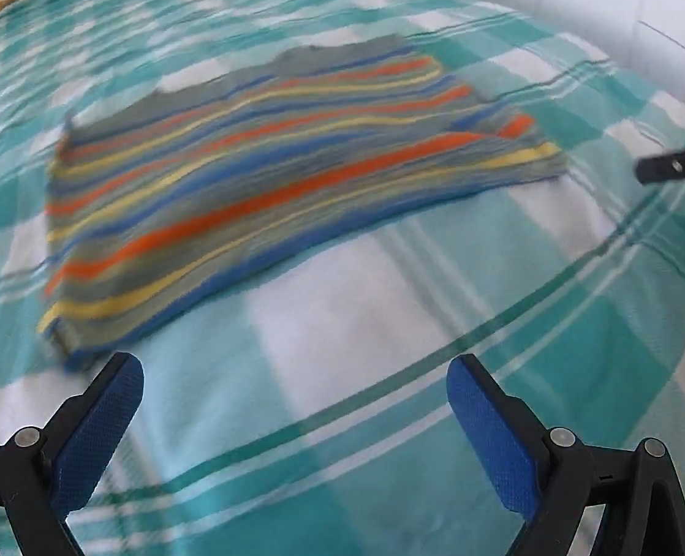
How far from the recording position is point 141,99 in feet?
1.019

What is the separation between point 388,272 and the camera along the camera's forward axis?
18.9 cm

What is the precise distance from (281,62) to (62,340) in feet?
1.098

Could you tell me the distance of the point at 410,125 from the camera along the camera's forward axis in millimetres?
272

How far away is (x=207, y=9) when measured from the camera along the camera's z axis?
629 millimetres

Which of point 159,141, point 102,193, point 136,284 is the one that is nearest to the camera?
point 136,284

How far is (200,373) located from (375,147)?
0.186 m

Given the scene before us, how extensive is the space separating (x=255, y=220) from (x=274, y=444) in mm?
120

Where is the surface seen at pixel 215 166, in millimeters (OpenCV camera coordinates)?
(-80, -70, 222)

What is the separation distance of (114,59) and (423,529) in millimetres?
704

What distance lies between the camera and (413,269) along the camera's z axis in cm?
19.1

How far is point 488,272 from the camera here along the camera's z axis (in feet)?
0.619

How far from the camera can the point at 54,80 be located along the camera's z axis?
1.532ft

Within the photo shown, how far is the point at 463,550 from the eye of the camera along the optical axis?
0.113 metres

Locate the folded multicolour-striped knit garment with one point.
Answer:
(275, 187)

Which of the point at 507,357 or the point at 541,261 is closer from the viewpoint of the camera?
the point at 507,357

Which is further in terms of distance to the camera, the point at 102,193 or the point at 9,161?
the point at 9,161

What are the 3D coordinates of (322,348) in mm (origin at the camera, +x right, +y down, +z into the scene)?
(-8, 31, 166)
